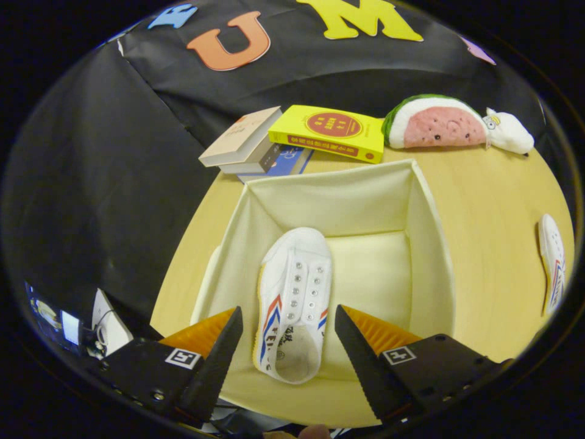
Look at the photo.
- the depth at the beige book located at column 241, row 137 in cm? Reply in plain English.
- About 45.7 cm.
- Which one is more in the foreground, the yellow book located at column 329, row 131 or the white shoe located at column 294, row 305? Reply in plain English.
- That would be the white shoe.
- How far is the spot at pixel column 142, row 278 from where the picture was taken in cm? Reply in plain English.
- Approximately 68.2 cm.
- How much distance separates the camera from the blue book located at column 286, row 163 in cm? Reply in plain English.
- Close to 45.7 cm.
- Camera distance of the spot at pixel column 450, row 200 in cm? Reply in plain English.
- It's about 27.8 cm away.
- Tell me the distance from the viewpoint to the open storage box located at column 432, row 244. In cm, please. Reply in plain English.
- Roughly 13.2 cm from the viewpoint.
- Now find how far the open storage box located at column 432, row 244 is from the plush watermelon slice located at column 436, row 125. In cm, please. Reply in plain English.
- Close to 37.2 cm.
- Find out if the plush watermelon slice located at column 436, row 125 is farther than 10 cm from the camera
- yes
